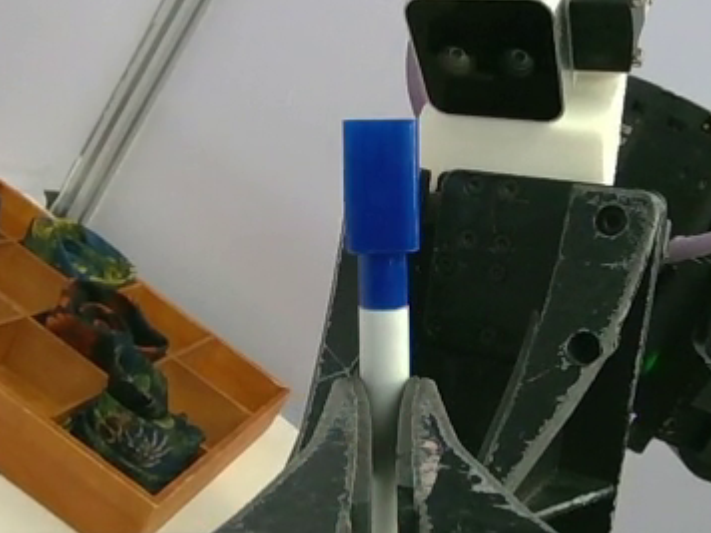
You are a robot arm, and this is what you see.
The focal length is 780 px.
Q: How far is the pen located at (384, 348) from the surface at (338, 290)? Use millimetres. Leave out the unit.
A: 71
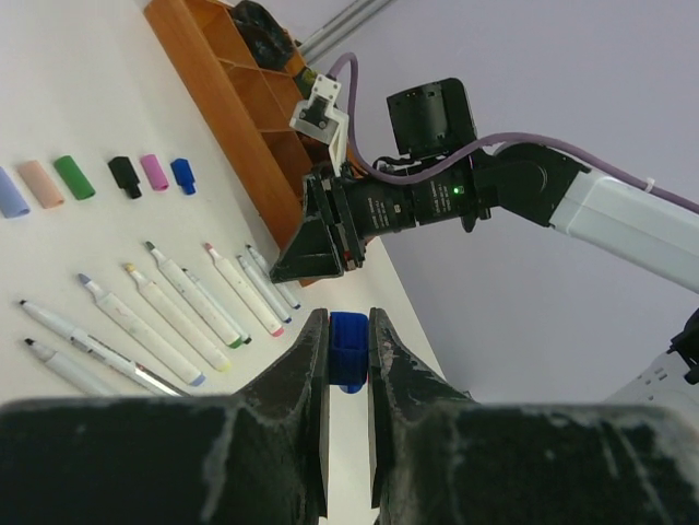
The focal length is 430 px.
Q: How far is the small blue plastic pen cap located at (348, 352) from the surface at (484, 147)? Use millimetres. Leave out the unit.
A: 288
